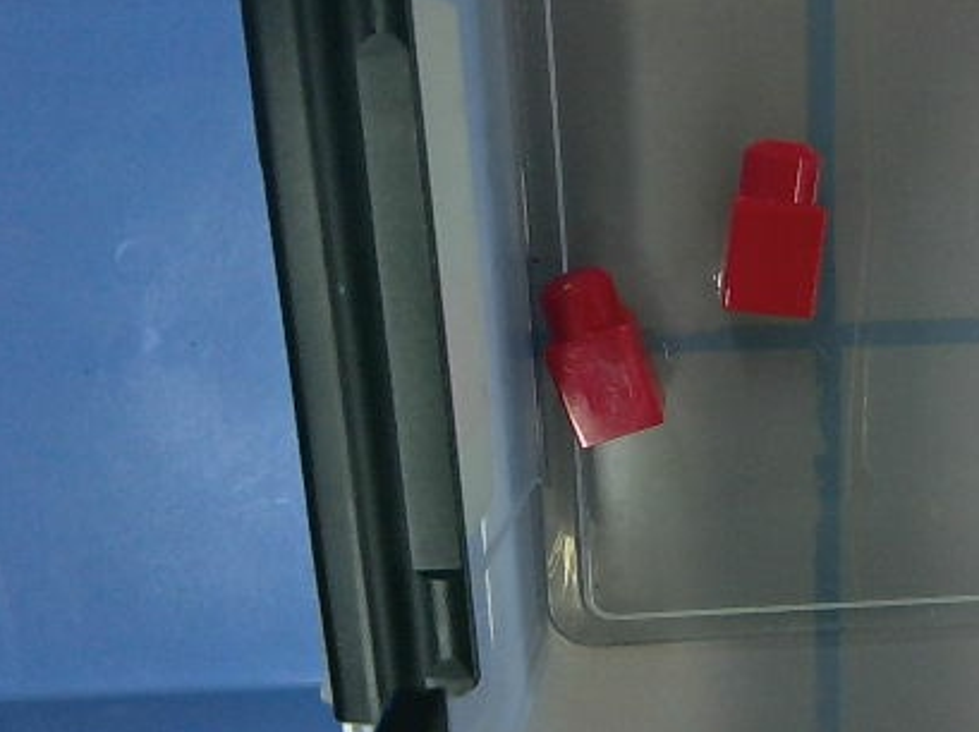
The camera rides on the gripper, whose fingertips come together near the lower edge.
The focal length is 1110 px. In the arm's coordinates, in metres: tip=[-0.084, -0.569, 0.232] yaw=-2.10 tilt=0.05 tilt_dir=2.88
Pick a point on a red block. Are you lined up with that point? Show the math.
Red block: pixel (774, 254)
Going straight down, the gripper lands at: (678, 370)
Error right in the image ≈ 0.031 m
Error up in the image ≈ 0.046 m
Image right, in the arm's axes = (cos(yaw), sin(yaw)) = (cos(-2.10), sin(-2.10)) = (-0.505, -0.863)
Image up, in the arm's axes = (-sin(yaw), cos(yaw)) = (0.863, -0.505)
Move = error right × image right + error up × image up = 0.031 × (-0.505, -0.863) + 0.046 × (0.863, -0.505) = (0.024, -0.050) m
Goal = tip + move = (-0.084, -0.569) + (0.024, -0.050) = (-0.060, -0.619) m
Distance to move = √(0.024² + (-0.050)²) = 0.055 m
Lined up (within 0.02 m)? 0.055 ≥ 0.02, so no
